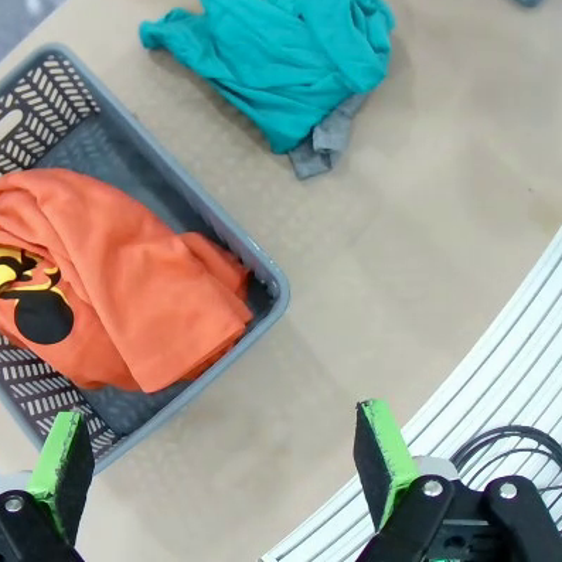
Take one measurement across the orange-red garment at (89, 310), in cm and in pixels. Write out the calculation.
Physical span ≈ 15.8 cm
Edges: (56, 370), (147, 208)
Apparent span = √((147 − 56)² + (370 − 208)²) = 186 px
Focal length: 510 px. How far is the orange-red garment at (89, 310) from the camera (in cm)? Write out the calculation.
Distance from the camera = focal length × physical span / apparent span = 510 × 15.8 / 186 = 43.3 cm
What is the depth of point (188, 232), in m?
0.452
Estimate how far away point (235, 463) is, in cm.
45.5
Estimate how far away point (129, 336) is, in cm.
39.1
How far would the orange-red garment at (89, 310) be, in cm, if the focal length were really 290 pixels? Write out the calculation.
Distance from the camera = focal length × physical span / apparent span = 290 × 15.8 / 186 = 24.6 cm
